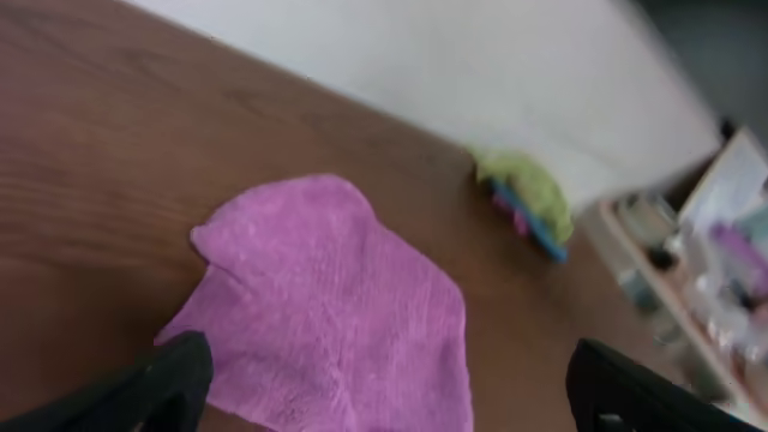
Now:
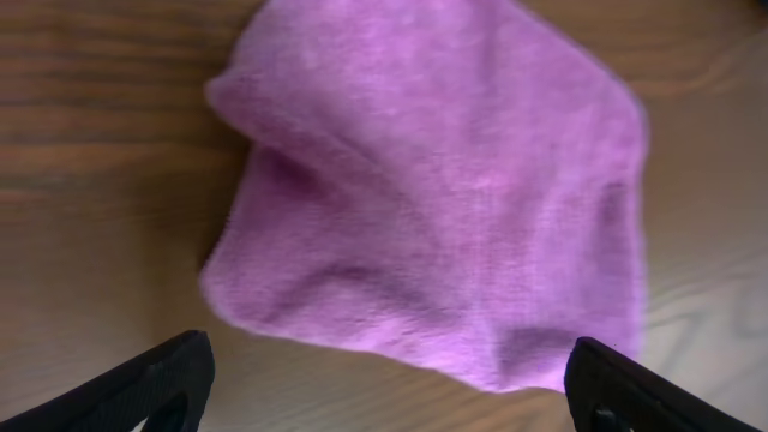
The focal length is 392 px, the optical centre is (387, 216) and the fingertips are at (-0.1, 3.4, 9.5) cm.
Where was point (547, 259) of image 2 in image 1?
[401, 383]
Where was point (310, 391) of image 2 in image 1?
out of view
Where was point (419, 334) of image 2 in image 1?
[301, 403]
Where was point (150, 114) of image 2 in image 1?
[149, 243]
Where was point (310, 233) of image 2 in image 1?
[231, 329]
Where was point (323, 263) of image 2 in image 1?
[237, 349]
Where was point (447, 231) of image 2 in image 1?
[327, 347]
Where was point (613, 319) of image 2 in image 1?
[452, 430]
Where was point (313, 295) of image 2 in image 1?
[229, 367]
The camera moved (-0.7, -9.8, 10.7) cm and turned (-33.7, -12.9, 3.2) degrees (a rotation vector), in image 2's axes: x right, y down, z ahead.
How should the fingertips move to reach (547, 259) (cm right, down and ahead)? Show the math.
Match in image 1: (401, 383)
Lens distortion: small
Without the rotation = (401, 383) rotated by (33.7, 12.9, -3.2) degrees = (493, 140)
Parallax in y = 140 - 259 = -119 px
Pixels from centre = 140 - 216 = -76 px
Depth = (focal length * move down - pixels from centre * move ahead) / parallax = (392 * (-9.8) - (-76) * 10.7) / (-119) = (-3841.6 - (-813.2)) / (-119) = -3028.4 / (-119) = 25.4 cm
Right of the camera = (x - centre x) * depth / focal length = (547 - 387) * 25.4 / 392 = 10.4 cm
Down from the camera = (y - centre y) * depth / focal length = (259 - 216) * 25.4 / 392 = 2.8 cm
Offset = (right, down, depth) - fingertips = (10.4, 2.8, 25.4) - (-0.1, 3.4, 9.5) = (10.5, -0.6, 15.9) cm
Is that point where the fingertips would close? no
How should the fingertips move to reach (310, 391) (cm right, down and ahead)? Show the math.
Match in image 1: out of view, so can't triangulate
Depth by eye ~ 18.3 cm
Right of the camera = (x - centre x) * depth / focal length = (310 - 387) * 18.3 / 392 = -3.6 cm
Down from the camera = (y - centre y) * depth / focal length = (391 - 216) * 18.3 / 392 = 8.2 cm
Offset = (right, down, depth) - fingertips = (-3.6, 8.2, 18.3) - (-0.1, 3.4, 9.5) = (-3.5, 4.8, 8.8) cm
Is that point where the fingertips would close? no
